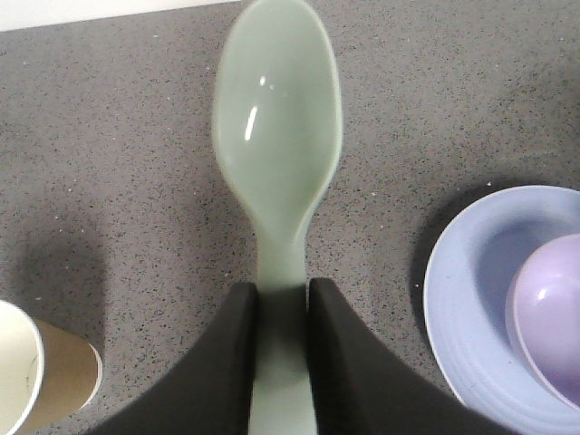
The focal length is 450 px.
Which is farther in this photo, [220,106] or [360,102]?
[360,102]

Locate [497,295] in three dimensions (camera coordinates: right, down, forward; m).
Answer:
(0.181, 0.081, 0.381)

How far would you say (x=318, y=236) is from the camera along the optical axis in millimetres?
412

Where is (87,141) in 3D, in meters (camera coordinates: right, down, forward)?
(-0.195, -0.058, 0.454)

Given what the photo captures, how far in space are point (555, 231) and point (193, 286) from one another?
32.2 centimetres

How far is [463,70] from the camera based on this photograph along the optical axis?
478mm

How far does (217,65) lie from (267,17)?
1.278 ft

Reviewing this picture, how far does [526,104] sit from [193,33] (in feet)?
1.18

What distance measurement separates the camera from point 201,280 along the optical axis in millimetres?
400

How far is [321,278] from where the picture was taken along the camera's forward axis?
0.12 metres

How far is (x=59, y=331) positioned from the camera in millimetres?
312

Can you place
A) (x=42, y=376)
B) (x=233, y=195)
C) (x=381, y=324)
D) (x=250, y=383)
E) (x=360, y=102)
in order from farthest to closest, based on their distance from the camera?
1. (x=360, y=102)
2. (x=233, y=195)
3. (x=381, y=324)
4. (x=42, y=376)
5. (x=250, y=383)

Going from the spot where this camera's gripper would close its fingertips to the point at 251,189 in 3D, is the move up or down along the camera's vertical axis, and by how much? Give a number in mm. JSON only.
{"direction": "up", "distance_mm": 33}

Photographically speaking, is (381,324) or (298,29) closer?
(298,29)

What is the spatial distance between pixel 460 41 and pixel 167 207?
358 mm

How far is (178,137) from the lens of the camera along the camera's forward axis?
1.489ft

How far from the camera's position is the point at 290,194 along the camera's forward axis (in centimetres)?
11.7

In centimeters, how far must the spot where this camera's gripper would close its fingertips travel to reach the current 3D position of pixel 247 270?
28.5

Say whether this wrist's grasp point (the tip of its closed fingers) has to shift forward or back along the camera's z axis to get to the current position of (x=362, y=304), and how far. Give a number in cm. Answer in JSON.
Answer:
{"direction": "forward", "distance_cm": 26.7}

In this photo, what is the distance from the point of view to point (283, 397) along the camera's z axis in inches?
4.28

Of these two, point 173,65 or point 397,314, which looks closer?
point 397,314

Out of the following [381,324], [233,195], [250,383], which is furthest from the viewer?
[233,195]

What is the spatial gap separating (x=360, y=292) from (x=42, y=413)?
0.25 m

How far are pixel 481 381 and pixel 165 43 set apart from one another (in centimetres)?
44.7

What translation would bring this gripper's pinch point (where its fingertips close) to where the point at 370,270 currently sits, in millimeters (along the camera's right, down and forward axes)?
(78, 33, 278)

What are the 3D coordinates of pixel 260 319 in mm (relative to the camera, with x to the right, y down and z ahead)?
(-5, 29, 109)

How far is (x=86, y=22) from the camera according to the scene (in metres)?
0.51
